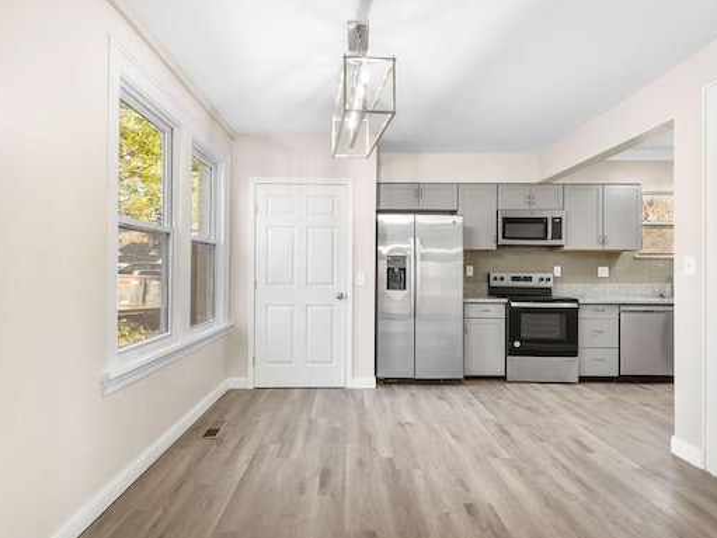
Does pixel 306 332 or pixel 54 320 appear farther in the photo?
pixel 306 332

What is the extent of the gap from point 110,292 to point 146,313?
68 centimetres

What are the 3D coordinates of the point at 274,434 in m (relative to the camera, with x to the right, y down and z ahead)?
(-0.59, 1.16, 2.96)

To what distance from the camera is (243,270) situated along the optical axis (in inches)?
163

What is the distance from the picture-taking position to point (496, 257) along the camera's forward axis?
5.08 meters

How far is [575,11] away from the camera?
2.21 m

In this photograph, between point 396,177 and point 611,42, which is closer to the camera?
point 611,42

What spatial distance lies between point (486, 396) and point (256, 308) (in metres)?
2.34

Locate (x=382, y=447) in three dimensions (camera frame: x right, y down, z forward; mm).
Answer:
(153, 1160, 2769)

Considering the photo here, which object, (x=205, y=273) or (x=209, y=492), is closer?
(x=209, y=492)

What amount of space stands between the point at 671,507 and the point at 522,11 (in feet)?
8.38

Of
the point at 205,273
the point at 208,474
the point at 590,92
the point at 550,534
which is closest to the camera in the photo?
the point at 550,534

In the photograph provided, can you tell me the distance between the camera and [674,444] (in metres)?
2.75

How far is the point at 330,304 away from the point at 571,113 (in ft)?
8.82

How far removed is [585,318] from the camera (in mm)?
4581

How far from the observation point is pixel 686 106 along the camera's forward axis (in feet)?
8.83

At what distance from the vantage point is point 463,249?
4784mm

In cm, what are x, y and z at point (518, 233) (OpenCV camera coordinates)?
(178, -39, 482)

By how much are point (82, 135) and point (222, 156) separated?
210 cm

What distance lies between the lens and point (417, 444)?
2.82 m

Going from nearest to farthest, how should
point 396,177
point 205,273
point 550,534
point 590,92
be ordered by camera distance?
1. point 550,534
2. point 590,92
3. point 205,273
4. point 396,177

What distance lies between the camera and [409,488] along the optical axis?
2234mm

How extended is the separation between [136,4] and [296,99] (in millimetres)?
1302
